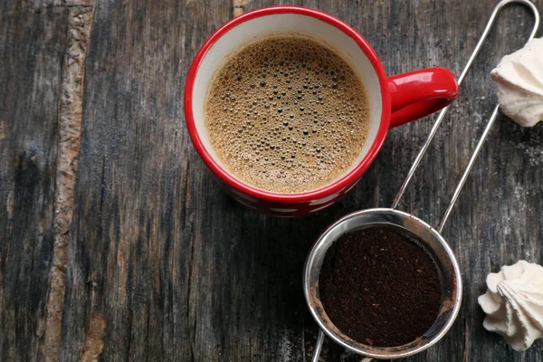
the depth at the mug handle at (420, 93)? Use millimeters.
Estimated at 328 mm.
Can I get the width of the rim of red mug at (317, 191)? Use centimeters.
The rim of red mug at (317, 191): about 8.5 cm.
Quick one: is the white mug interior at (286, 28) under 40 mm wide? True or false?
False
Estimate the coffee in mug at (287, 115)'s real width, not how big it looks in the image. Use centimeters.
Something like 7.4 cm.
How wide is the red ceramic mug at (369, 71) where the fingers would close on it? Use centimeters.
Approximately 11.5 cm.
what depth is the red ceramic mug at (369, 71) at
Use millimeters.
It's roughly 342 mm from the lens.
